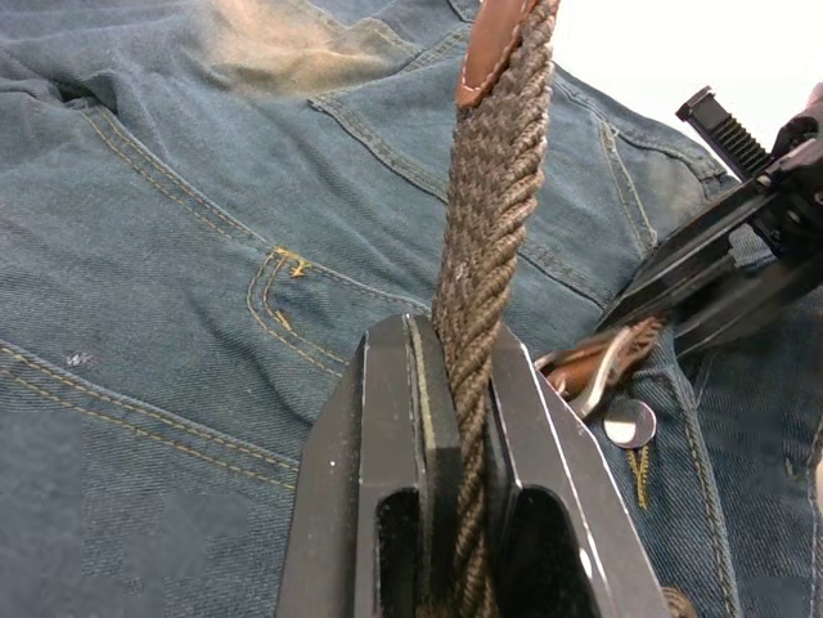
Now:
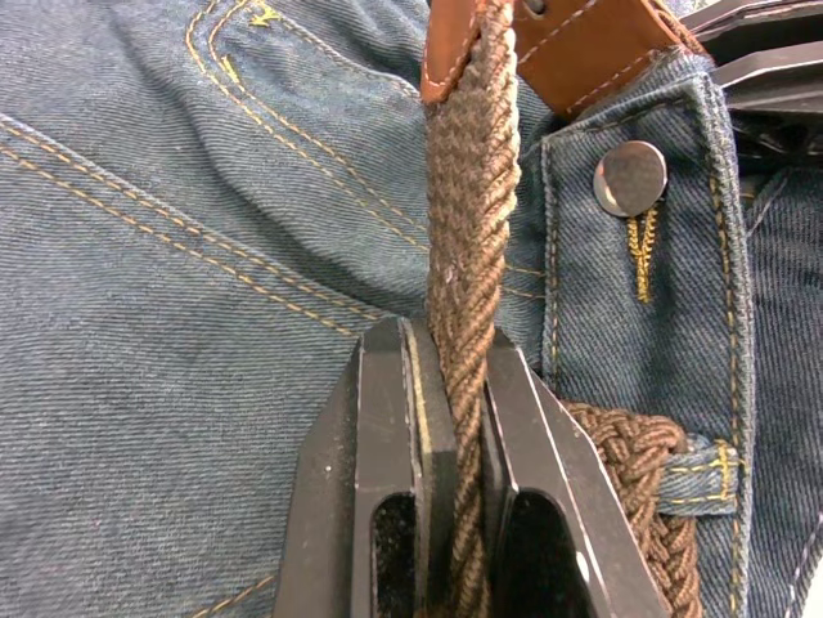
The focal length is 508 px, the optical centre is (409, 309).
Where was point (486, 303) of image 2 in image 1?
moved
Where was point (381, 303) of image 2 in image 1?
hidden
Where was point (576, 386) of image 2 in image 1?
hidden
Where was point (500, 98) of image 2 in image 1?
moved
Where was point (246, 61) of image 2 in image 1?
[291, 307]
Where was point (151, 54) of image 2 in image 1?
[223, 320]
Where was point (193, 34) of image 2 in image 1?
[249, 296]
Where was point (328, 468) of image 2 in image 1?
on the gripper
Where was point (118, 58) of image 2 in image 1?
[201, 329]
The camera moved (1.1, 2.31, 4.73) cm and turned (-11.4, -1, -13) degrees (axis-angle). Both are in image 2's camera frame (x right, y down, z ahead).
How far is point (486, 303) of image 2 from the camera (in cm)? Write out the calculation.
Match in image 1: it moved, so can't triangulate
Depth ~ 6.8 cm
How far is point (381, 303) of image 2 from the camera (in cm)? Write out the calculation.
Match in image 1: hidden, so can't triangulate
Depth ~ 12.3 cm
